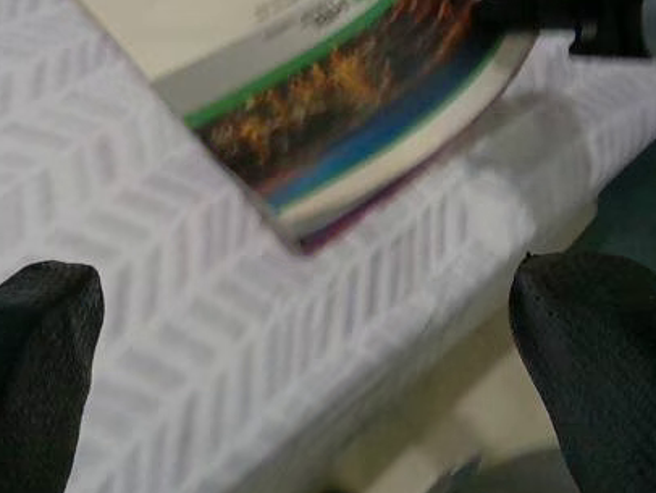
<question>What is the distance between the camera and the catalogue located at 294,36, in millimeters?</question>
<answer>401 mm.</answer>
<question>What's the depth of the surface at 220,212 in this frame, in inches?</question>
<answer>13.2 in.</answer>
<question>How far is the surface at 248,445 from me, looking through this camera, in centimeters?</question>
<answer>30.2 cm.</answer>
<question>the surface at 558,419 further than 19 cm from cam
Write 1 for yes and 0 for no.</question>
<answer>0</answer>
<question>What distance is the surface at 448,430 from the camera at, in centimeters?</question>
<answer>83.4 cm.</answer>
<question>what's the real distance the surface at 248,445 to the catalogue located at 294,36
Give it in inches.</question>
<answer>9.6 in.</answer>
